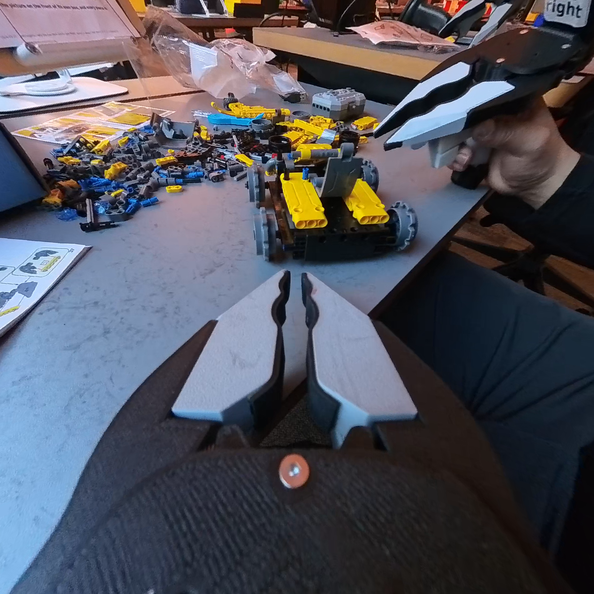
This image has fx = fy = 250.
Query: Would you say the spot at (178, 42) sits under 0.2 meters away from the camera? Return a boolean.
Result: False
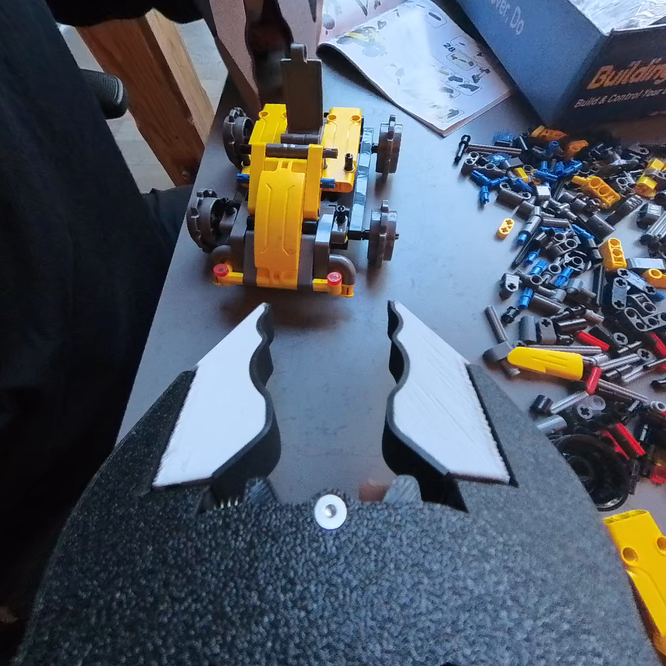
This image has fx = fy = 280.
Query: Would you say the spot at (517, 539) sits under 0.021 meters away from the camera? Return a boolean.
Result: False
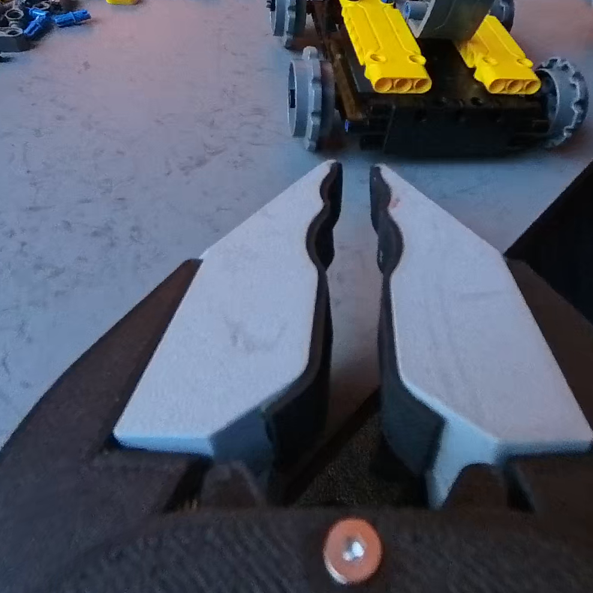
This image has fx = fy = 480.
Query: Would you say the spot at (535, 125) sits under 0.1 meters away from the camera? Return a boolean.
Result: False
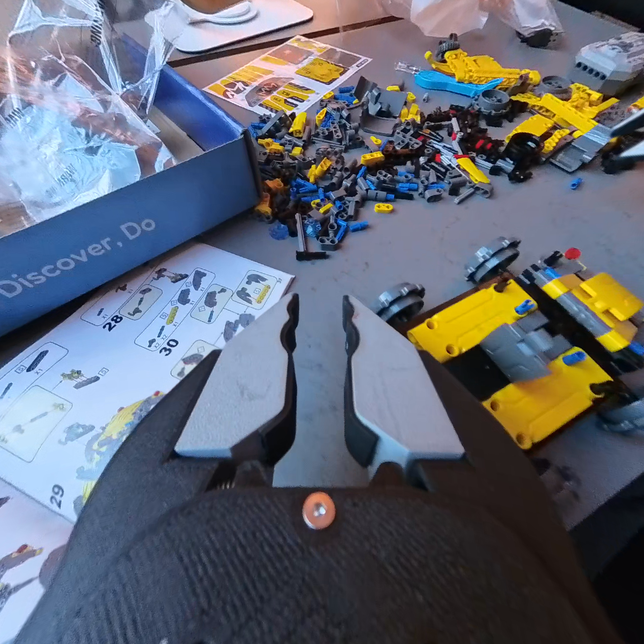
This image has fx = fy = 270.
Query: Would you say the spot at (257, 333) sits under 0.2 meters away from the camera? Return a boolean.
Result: True
